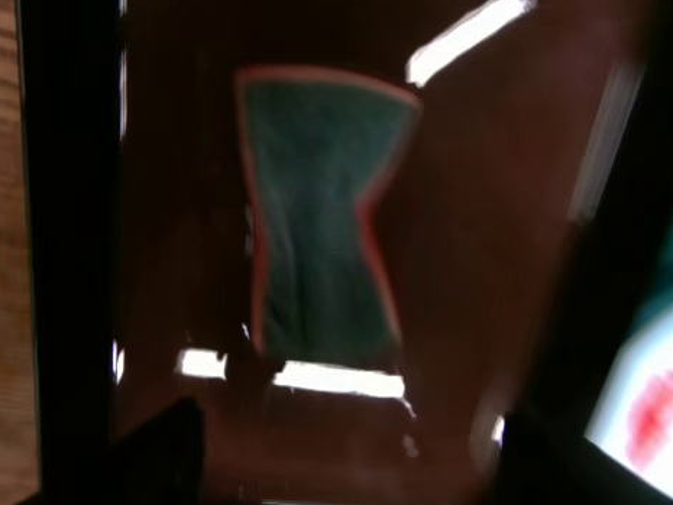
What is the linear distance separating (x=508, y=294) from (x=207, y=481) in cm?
15.4

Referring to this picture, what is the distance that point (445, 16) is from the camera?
0.489 ft

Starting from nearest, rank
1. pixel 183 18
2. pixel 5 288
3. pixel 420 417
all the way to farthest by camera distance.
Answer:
1. pixel 183 18
2. pixel 5 288
3. pixel 420 417

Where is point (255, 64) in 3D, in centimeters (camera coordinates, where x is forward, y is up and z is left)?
(15.3, 6.1, 2.6)

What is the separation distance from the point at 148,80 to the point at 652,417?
250mm

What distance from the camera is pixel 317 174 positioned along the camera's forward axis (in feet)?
0.541

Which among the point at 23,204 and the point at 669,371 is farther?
the point at 669,371

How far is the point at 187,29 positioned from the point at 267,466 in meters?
0.175

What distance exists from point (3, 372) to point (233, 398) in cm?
9.0

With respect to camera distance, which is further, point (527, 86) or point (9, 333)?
point (9, 333)

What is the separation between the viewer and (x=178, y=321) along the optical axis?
18.3cm

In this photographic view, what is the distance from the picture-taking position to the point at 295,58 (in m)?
0.152

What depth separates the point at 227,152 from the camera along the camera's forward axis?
16.2 centimetres

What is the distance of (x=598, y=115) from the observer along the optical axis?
0.527ft

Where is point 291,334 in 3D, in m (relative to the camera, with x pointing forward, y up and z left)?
(0.186, -0.033, 0.017)

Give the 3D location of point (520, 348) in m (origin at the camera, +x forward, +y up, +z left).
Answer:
(0.192, -0.040, -0.077)

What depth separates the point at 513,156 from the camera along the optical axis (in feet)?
0.542

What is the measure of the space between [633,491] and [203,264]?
14.8 cm

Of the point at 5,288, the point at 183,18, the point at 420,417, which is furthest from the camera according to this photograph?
the point at 420,417

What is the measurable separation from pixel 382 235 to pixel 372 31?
69mm

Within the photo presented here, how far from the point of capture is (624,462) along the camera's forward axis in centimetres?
21.7

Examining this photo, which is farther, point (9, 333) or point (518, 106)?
point (9, 333)

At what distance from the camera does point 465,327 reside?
0.616ft
